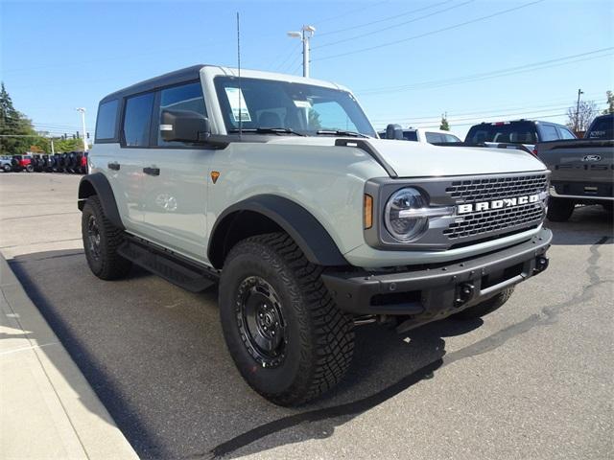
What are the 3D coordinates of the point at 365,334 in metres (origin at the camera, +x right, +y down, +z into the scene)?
(0.46, 0.83, 3.55)

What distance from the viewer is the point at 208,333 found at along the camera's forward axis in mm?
3574

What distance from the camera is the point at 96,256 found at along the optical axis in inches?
202

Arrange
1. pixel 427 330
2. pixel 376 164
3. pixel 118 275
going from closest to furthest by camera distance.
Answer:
1. pixel 376 164
2. pixel 427 330
3. pixel 118 275

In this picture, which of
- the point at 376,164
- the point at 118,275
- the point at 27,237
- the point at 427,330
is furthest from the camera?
the point at 27,237

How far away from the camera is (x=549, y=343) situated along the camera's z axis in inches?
132

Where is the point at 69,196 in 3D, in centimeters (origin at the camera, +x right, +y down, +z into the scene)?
(-862, -120, 1634)

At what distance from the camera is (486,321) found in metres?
3.79

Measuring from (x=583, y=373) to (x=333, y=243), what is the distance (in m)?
1.99

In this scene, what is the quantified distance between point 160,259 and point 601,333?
12.0 ft

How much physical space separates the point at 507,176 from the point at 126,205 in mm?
3483

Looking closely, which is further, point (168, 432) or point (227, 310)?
point (227, 310)

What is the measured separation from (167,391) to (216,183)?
135 cm

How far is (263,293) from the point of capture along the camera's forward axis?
8.61 ft

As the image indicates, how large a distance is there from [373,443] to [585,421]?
1.17 metres

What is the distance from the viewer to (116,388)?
2.77m

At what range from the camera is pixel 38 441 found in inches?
84.7

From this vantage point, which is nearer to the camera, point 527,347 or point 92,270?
point 527,347

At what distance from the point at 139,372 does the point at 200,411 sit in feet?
2.24

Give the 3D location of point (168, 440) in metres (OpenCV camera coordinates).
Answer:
(-0.70, 1.07, 2.28)

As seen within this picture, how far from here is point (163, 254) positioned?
4047 millimetres

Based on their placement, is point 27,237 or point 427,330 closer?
point 427,330

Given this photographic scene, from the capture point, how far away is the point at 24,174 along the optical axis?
40.2 metres
